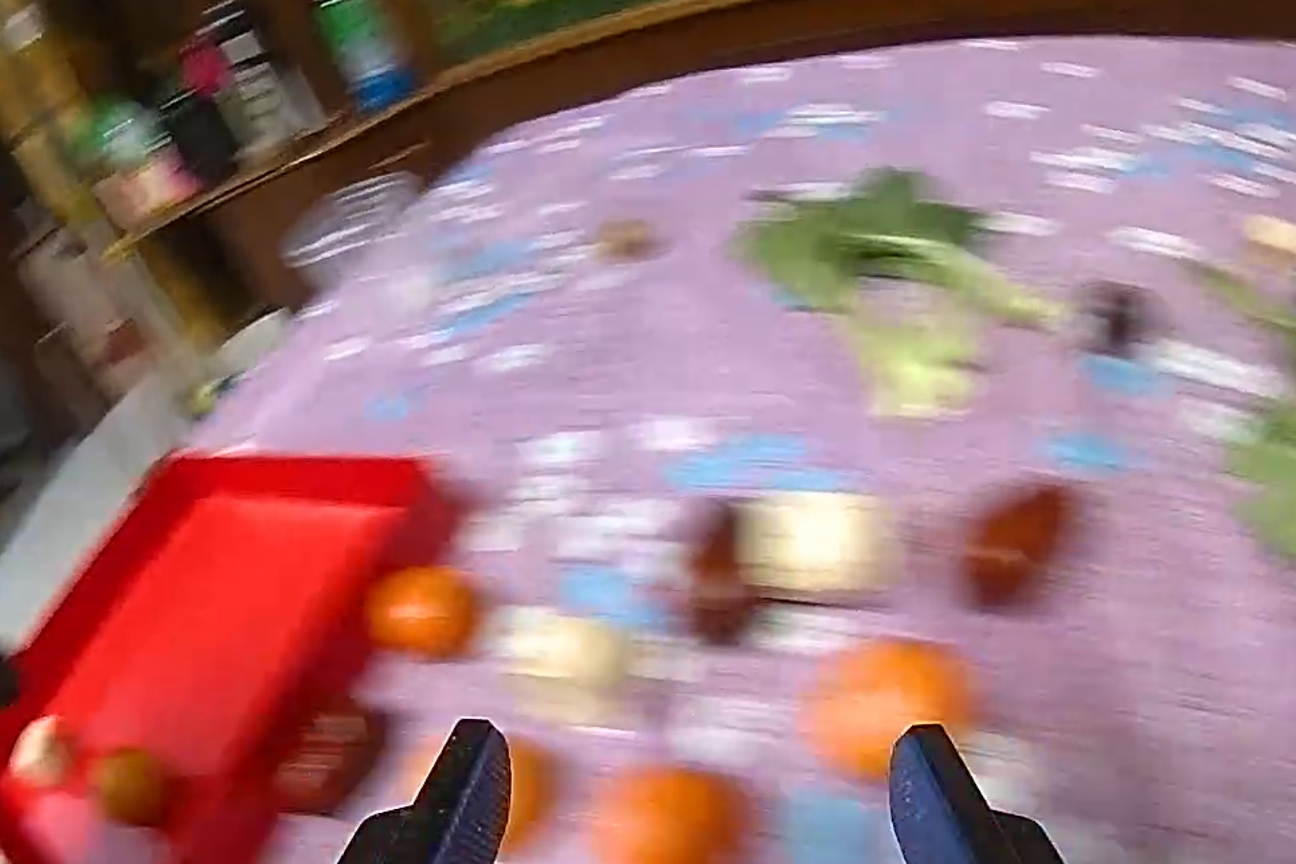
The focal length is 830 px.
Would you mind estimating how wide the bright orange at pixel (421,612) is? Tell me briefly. The width across the bright orange at pixel (421,612) works out to 2.9 cm.
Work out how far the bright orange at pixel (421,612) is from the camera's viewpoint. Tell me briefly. From the viewpoint of this photo, the bright orange at pixel (421,612) is 25.6 cm away.
